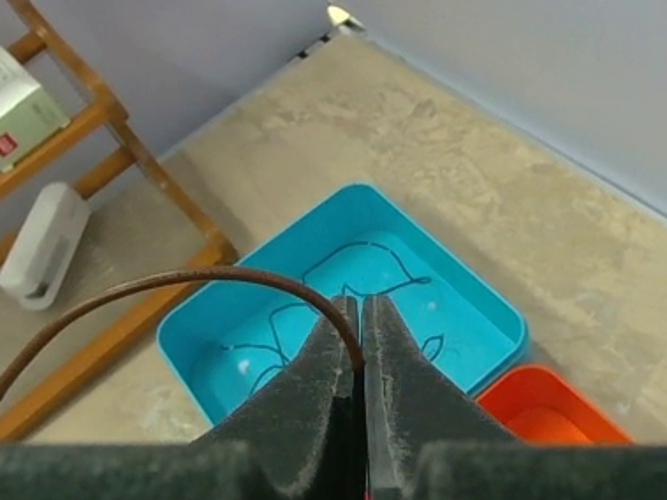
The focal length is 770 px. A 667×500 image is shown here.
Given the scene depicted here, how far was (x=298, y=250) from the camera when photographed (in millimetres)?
553

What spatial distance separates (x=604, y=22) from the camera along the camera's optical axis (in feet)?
1.48

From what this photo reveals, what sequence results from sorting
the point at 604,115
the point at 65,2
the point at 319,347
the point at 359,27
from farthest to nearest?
the point at 359,27 → the point at 65,2 → the point at 604,115 → the point at 319,347

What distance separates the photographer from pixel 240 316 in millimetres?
557

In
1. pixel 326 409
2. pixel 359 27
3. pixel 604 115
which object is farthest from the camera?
pixel 359 27

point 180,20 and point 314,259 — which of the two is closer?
point 314,259

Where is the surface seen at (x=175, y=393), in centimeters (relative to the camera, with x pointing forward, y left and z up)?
(55.1, 11.2, -10.1)

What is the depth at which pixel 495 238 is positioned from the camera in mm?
550

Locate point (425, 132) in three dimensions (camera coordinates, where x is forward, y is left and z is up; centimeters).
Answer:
(63.3, -7.7, 9.8)

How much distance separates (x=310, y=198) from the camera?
62.6 centimetres

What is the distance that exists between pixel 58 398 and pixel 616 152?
17.18 inches

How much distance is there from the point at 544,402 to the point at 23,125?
366mm

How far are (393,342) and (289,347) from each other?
0.43 meters

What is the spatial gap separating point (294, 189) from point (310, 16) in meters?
0.24

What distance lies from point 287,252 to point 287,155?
146mm

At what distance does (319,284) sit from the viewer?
56.8 cm

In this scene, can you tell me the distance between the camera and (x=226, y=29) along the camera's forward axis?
0.74 m

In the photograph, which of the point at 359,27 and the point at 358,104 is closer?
the point at 358,104

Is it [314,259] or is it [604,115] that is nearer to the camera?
[604,115]

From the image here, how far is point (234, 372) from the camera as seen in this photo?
0.54 meters

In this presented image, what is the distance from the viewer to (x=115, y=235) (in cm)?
66.5

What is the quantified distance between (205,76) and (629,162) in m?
0.42

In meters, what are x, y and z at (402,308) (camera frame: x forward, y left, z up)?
(0.533, -0.048, -0.041)
